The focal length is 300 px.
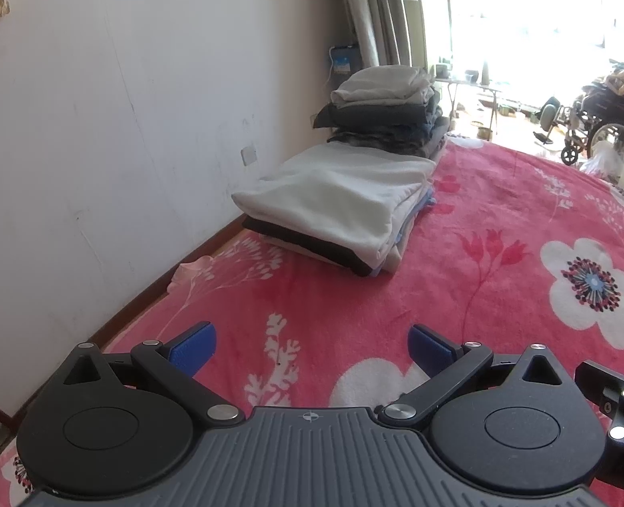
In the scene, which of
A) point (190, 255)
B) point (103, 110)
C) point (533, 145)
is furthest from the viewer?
point (533, 145)

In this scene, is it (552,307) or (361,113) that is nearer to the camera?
(552,307)

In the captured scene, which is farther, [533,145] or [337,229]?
[533,145]

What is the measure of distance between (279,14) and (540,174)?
4.255 feet

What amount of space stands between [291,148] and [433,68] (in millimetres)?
1273

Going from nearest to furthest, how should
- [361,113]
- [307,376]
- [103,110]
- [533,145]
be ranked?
[307,376]
[361,113]
[103,110]
[533,145]

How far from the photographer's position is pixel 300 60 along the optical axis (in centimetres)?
130.7

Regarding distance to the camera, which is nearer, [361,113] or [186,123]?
[361,113]

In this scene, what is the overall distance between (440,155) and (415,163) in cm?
22.1

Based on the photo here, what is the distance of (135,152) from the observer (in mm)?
897

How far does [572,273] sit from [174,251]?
127.0 centimetres

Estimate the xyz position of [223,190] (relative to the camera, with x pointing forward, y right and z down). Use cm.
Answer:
(126.1, -38.3, -27.5)

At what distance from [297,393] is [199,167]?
41.75 inches

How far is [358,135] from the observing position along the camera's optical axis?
61.1 cm

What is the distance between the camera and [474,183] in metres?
0.570

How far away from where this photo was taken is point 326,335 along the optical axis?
34.8 centimetres

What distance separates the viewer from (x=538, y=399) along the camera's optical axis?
5.4 cm

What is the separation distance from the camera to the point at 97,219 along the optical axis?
33.84 inches

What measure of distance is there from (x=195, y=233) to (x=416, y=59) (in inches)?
67.35

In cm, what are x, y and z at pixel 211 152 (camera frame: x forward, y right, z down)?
(114.9, -40.9, -41.5)

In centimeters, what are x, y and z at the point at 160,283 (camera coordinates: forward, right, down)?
(114.3, -62.8, 12.3)

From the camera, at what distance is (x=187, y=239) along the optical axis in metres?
1.193

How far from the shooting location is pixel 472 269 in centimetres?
39.1
